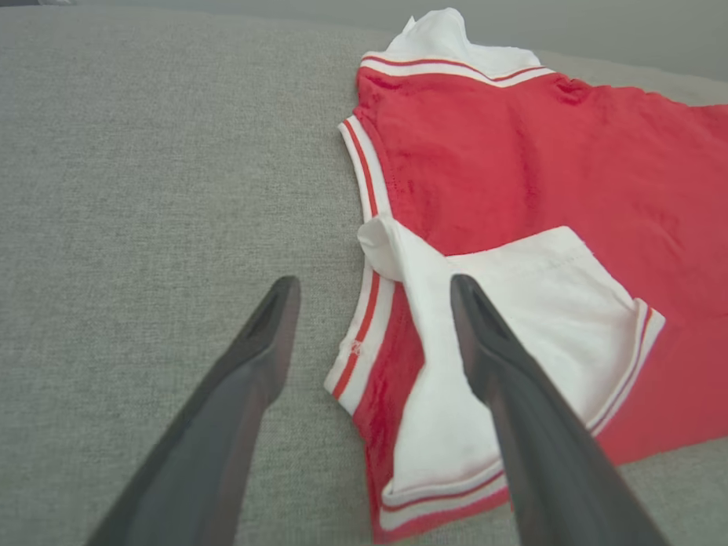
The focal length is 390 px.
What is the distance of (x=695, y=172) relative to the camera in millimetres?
272

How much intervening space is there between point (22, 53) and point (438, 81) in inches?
10.89

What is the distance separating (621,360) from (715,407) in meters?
0.07

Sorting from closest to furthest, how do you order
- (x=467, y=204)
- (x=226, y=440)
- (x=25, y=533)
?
1. (x=226, y=440)
2. (x=25, y=533)
3. (x=467, y=204)

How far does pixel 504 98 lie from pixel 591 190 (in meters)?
0.09

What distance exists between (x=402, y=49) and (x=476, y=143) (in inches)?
4.83

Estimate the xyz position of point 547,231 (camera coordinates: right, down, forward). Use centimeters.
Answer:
(9.5, -2.2, 19.6)

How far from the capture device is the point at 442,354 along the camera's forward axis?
0.15 m

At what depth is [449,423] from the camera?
14.1 centimetres

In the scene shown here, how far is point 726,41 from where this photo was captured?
22.62 inches

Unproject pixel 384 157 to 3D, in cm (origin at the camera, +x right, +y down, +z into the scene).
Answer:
(1.2, -6.6, 21.4)

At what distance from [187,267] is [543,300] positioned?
0.540 feet

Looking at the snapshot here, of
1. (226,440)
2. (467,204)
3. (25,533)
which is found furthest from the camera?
(467,204)

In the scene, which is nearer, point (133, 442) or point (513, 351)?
point (513, 351)

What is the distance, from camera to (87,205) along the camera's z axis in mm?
180

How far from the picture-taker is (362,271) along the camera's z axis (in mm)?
185

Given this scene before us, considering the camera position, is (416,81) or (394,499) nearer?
(394,499)

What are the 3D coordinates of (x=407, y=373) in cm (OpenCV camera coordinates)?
(1.8, 4.0, 15.6)

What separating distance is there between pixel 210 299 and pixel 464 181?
150 millimetres

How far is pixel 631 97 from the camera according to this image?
0.30 meters

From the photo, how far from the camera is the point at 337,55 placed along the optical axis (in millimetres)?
282

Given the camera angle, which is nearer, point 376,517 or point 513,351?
point 513,351

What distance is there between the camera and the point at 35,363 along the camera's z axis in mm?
145
